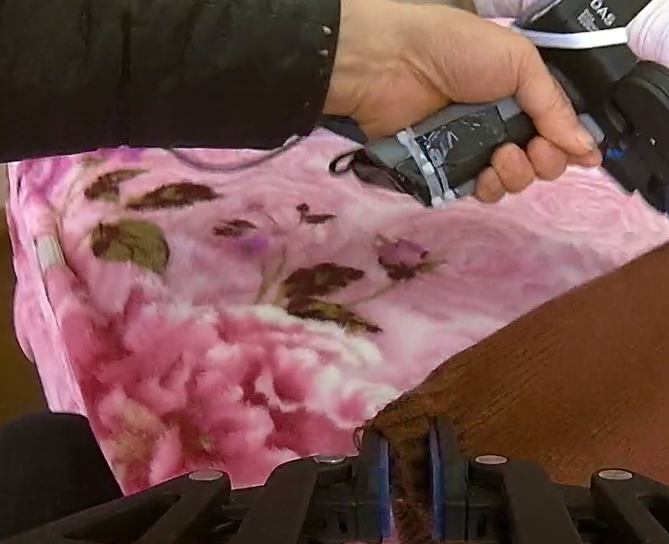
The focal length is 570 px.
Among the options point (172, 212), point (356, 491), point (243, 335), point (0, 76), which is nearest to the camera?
point (356, 491)

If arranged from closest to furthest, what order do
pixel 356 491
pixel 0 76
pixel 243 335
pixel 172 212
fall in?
pixel 356 491, pixel 0 76, pixel 243 335, pixel 172 212

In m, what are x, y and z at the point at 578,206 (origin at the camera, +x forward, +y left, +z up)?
(0.432, -0.197, 0.056)

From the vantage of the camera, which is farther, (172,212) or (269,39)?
(172,212)

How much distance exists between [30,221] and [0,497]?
0.688ft

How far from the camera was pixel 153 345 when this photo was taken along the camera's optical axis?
286 mm

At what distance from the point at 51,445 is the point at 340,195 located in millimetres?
268

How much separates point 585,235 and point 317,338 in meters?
0.231

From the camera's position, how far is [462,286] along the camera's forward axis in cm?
32.9

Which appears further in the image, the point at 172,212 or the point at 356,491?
the point at 172,212

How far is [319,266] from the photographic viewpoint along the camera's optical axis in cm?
34.0

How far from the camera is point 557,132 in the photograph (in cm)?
24.2

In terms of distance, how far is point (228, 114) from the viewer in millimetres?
236

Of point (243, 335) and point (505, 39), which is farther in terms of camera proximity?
point (243, 335)

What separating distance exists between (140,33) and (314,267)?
17.5cm

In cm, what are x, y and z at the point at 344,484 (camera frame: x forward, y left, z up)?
(9.8, -0.1, -3.8)

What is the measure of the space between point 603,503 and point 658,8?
1014 mm

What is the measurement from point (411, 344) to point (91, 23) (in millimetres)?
214

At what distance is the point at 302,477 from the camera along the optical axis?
0.089 metres

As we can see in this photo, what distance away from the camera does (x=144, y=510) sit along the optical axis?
7.9 centimetres

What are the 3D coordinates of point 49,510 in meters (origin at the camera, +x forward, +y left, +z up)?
(0.296, 0.181, -0.141)

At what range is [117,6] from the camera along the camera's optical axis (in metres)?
0.202

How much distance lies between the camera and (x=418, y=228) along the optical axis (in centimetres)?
38.4
